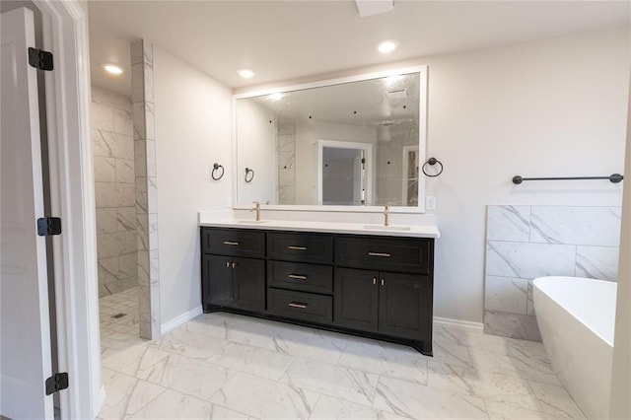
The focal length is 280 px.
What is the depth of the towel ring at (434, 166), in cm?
246.3
